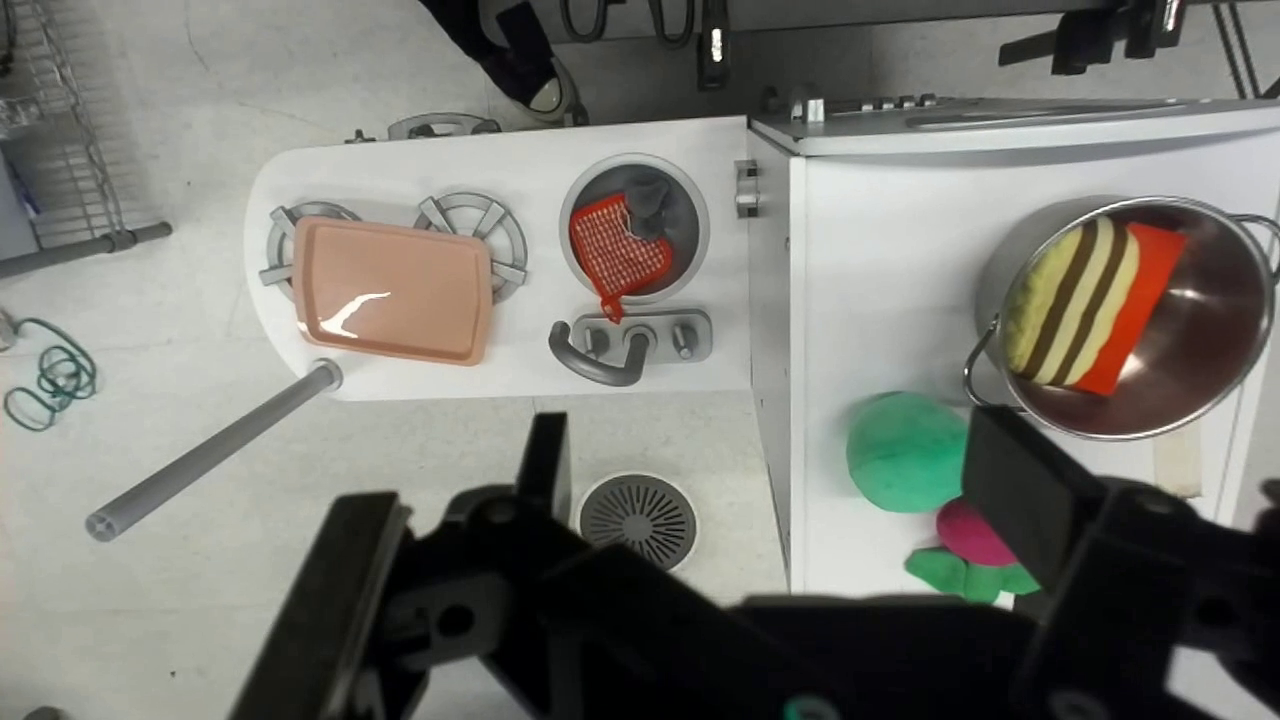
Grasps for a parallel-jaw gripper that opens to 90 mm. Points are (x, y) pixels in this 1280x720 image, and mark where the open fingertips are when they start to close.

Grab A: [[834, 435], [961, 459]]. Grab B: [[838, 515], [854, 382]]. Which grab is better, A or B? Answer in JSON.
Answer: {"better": "A", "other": "slips"}

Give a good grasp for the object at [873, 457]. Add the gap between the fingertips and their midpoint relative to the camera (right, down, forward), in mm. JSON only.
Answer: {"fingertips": [[835, 485], [973, 405]], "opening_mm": 87, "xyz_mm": [149, 48, 414]}

